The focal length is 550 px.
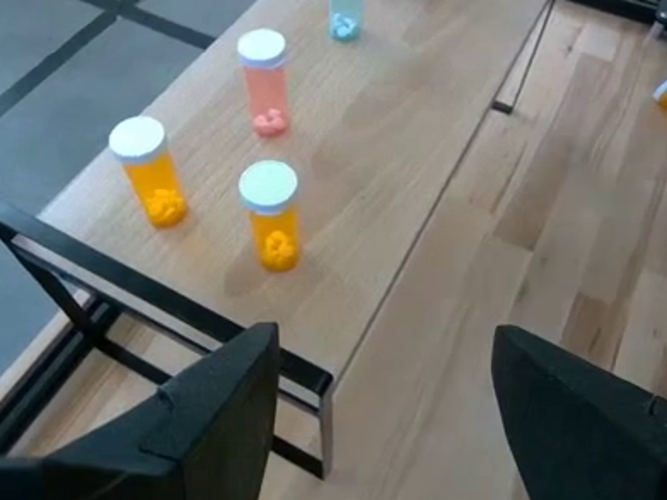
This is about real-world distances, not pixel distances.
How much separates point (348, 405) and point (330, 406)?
6.16 inches

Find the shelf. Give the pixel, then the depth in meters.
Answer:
(360, 147), 0.348 meters

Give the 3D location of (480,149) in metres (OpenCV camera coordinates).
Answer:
(0.144, -0.099, 0.541)

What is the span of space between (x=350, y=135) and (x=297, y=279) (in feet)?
0.358

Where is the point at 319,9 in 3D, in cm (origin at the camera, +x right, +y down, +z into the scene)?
(-1.0, -18.3, 42.1)

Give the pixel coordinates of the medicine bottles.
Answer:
(270,214)

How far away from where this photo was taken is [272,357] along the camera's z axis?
0.094m

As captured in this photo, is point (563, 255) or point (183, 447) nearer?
point (183, 447)

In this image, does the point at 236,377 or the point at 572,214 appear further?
the point at 572,214

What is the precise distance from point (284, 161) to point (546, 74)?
1.287 feet

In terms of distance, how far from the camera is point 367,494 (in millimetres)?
379

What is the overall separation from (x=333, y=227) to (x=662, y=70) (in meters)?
0.499

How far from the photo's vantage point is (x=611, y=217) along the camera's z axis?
0.495 meters

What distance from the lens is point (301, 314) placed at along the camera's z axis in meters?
0.284

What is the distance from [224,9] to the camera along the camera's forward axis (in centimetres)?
202.3

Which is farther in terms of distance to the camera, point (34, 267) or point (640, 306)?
point (640, 306)

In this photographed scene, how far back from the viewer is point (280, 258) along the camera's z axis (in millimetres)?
288

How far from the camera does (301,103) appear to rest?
0.368 metres

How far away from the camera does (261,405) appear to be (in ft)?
0.288
